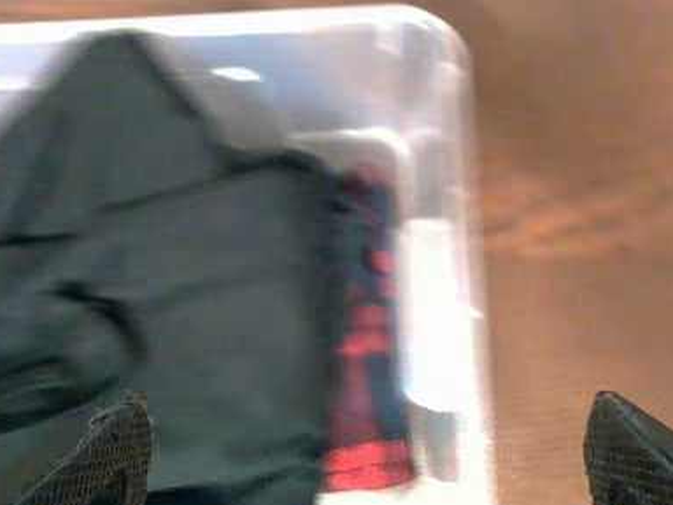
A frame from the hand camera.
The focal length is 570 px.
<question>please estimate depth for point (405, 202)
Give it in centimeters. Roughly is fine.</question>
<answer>38 cm.</answer>
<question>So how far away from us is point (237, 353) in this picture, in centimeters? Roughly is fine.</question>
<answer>It's 26 cm away.</answer>
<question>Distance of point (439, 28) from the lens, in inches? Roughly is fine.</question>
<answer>Depth: 10 in.</answer>
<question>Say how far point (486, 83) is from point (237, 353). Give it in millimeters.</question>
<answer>Around 255 mm, point to point.</answer>
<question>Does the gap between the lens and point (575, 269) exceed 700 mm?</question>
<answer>No</answer>
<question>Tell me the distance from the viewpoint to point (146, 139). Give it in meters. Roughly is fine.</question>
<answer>Looks like 0.26 m.</answer>
